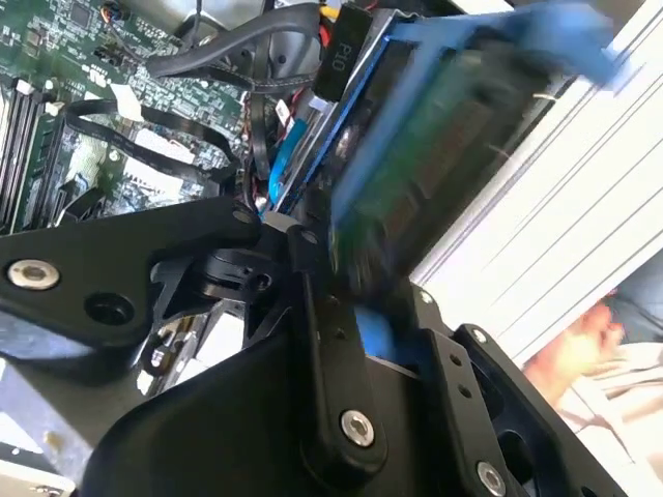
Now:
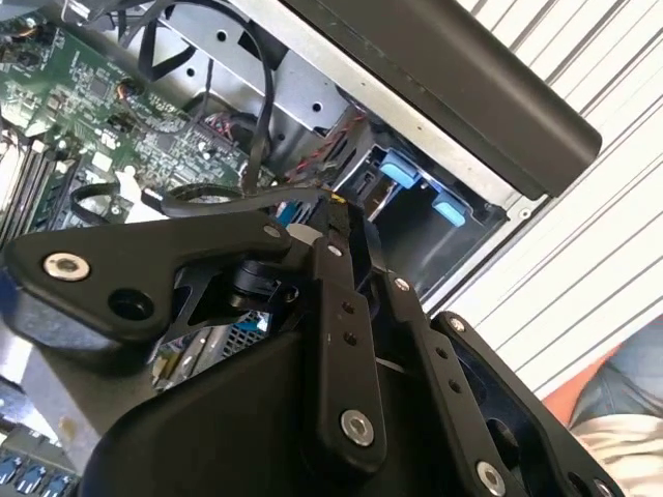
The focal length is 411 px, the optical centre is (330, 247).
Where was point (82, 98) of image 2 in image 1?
[63, 30]
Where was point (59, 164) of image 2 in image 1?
[48, 105]
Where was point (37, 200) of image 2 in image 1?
[29, 150]
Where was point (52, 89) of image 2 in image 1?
[29, 22]
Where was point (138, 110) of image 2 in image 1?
[126, 39]
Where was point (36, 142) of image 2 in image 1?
[21, 82]
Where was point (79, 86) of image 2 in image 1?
[58, 16]
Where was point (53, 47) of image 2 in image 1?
out of view
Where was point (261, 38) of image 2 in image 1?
out of view
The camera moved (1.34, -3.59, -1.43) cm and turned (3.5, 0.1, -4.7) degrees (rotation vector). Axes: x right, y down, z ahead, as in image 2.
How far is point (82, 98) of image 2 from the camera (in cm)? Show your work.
Same point in image 1: (63, 30)
Lens distortion: small
Corrected for the turn = (63, 30) rotated by (-3.5, -0.1, 4.7) degrees = (87, 41)
Parallax in y = 41 - 98 = -57 px
Pixels from centre = 41 - 247 = -206 px
Depth = (focal length * move down - pixels from centre * move ahead) / parallax = (411 * (-3.59) - (-206) * (-1.43)) / (-57) = (-1475.49 - 294.58) / (-57) = -1770.07 / (-57) = 31.1 cm
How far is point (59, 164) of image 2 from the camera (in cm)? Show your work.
Same point in image 1: (48, 105)
Lens distortion: small
Corrected for the turn = (48, 105) rotated by (-3.5, -0.1, 4.7) degrees = (64, 110)
Parallax in y = 110 - 164 = -54 px
Pixels from centre = 110 - 247 = -137 px
Depth = (focal length * move down - pixels from centre * move ahead) / parallax = (411 * (-3.59) - (-137) * (-1.43)) / (-54) = (-1475.49 - 195.91) / (-54) = -1671.4 / (-54) = 31.0 cm
